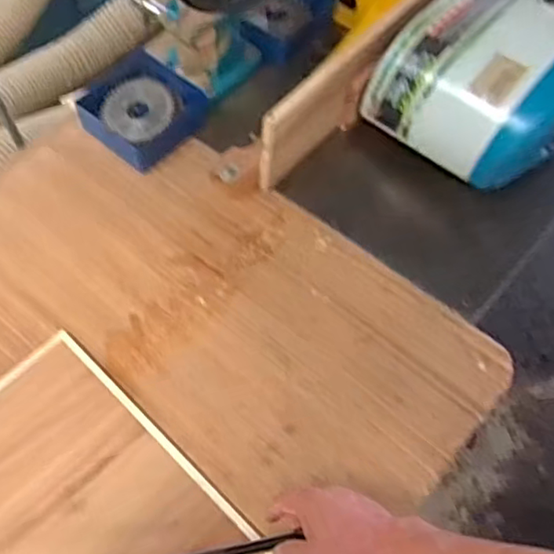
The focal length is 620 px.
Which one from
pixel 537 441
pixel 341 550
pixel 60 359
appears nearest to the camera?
pixel 341 550

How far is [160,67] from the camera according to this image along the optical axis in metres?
1.021

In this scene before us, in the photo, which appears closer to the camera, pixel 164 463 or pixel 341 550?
pixel 341 550

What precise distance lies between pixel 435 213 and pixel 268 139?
0.298 metres

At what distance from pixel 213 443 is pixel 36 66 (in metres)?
0.991

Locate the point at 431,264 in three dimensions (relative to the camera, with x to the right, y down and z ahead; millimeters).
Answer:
(237, -16, 1048)

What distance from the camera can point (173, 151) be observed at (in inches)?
39.18

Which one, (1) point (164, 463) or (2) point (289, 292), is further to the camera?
(2) point (289, 292)

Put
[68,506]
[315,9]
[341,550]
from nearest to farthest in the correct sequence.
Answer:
[341,550]
[68,506]
[315,9]

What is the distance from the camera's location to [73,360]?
77.8cm

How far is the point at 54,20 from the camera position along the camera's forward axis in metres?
2.016

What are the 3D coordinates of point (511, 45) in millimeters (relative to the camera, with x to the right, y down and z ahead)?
(298, -301, 907)

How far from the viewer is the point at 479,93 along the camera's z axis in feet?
2.982

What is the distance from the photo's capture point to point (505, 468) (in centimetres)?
172.5

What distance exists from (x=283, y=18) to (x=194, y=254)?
491 mm

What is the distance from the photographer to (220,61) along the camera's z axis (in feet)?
3.340

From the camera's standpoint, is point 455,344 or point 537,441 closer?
point 455,344

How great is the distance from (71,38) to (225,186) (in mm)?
734

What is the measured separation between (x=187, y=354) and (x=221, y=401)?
8.0 centimetres

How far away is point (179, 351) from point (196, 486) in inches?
7.09

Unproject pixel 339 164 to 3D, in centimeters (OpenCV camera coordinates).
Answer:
(9.4, -18.2, 107.8)

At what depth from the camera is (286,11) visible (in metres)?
1.140

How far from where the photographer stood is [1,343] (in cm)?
79.3
